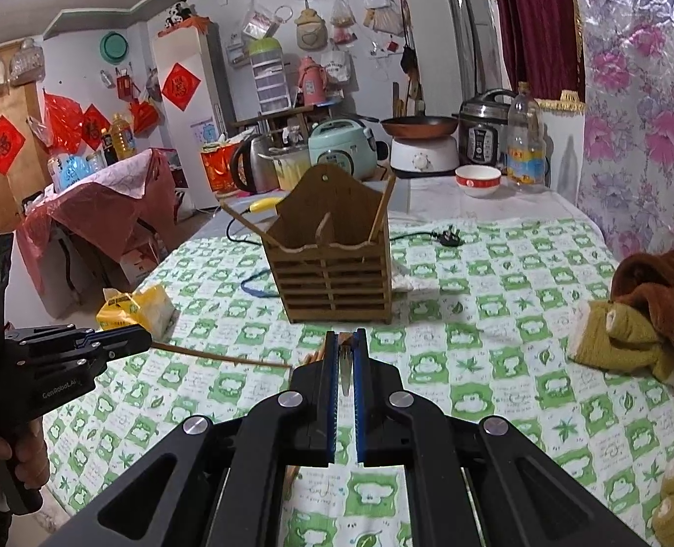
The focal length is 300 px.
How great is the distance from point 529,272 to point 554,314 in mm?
96

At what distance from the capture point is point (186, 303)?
0.50 meters

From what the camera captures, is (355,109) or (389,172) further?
(355,109)

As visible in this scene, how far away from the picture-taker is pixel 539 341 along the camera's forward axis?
0.30 m

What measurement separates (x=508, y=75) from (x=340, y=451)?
46.47 inches

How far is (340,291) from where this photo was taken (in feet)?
1.23

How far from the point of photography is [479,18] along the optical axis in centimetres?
147.8

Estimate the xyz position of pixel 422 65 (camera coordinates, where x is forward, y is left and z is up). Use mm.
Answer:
(1772, -611, 1514)

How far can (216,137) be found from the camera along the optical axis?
7.143 ft

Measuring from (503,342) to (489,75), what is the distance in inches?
92.88

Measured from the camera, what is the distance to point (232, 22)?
183.4 cm

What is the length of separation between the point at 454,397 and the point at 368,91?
242.4 centimetres

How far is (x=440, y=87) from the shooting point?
6.026 ft

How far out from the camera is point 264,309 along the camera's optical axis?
17.90 inches

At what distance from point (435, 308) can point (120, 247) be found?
176.3 cm

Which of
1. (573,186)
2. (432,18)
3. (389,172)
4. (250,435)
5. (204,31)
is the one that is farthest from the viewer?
(204,31)

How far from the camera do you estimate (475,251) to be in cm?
48.0

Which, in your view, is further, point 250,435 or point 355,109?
point 355,109

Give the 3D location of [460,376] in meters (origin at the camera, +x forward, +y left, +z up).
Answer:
(0.292, -0.130, -0.111)

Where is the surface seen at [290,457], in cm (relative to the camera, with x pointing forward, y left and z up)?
(6.6, 1.2, -4.7)

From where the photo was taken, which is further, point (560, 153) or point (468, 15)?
point (468, 15)

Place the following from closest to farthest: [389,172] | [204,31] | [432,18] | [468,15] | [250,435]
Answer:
[250,435]
[389,172]
[468,15]
[432,18]
[204,31]

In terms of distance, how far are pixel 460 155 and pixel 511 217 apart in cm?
41.1
